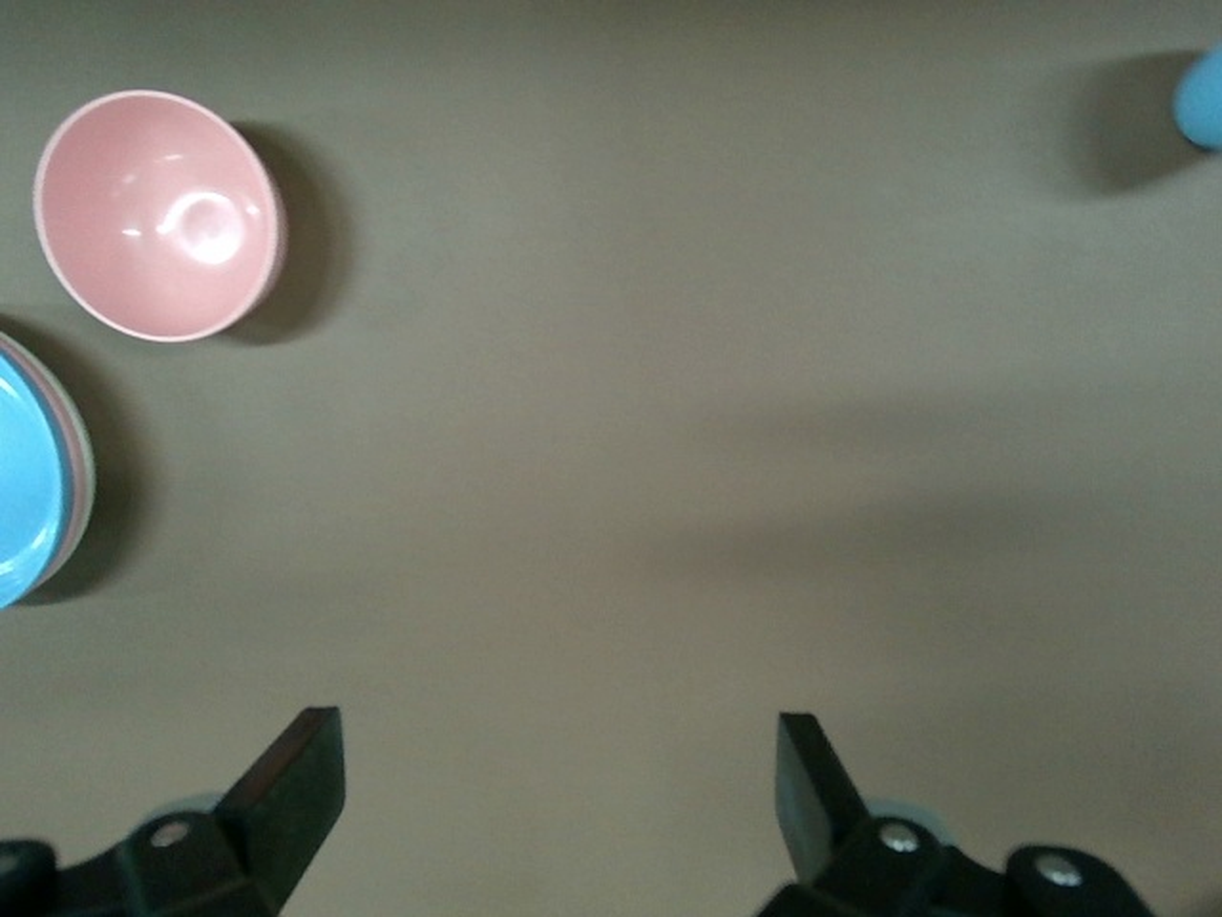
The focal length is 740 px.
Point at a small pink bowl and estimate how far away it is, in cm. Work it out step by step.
Pixel: (159, 220)
Opposite edges: (75, 297), (239, 134)
Span in pixels = √((239 − 75)² + (297 − 134)²) = 231 px
Actual span ≈ 13.8 cm
Distance = focal length × actual span ÷ span in pixels = 740 × 13.8 ÷ 231 = 44.2 cm
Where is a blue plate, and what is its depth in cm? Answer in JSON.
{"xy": [35, 472], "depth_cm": 47.8}
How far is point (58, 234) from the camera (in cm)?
41.8
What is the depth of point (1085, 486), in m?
0.488
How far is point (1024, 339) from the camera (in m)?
0.471
